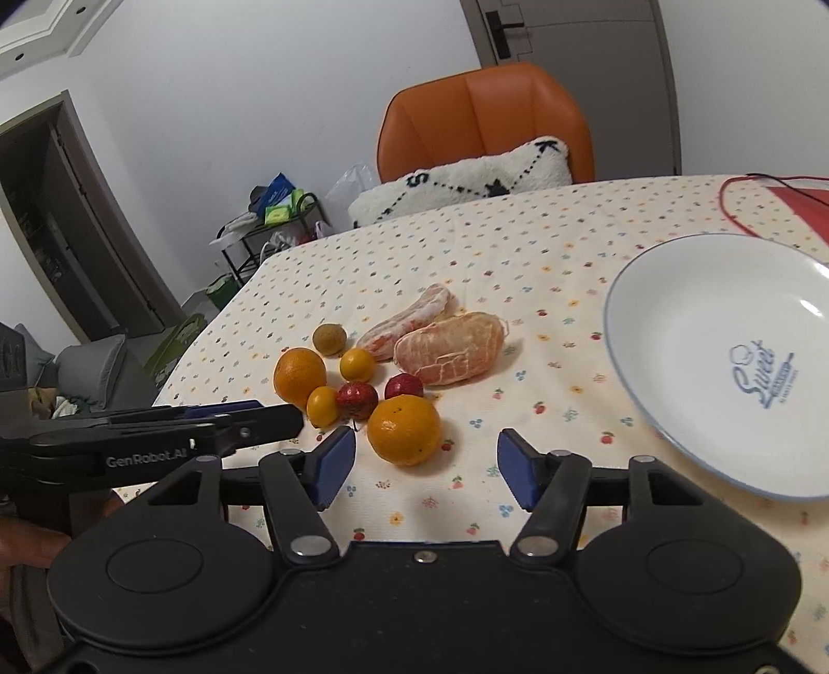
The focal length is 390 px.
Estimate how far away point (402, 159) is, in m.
0.78
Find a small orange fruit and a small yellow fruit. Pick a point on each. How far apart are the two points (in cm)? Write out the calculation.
Small orange fruit: pixel (404, 426), depth ≈ 19.4 cm
Small yellow fruit: pixel (355, 363), depth ≈ 26.3 cm
Gap in the image plane ≈ 4.7 cm
Depth gap = 26.3 - 19.4 = 6.9 cm
Total distance = sqrt(gap in the image plane^2 + depth gap^2) = sqrt(4.7^2 + 6.9^2) = 8.3 cm
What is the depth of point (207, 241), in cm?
225.7
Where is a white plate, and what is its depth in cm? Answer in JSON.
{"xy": [718, 328], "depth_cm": 19.8}
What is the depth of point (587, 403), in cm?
19.9
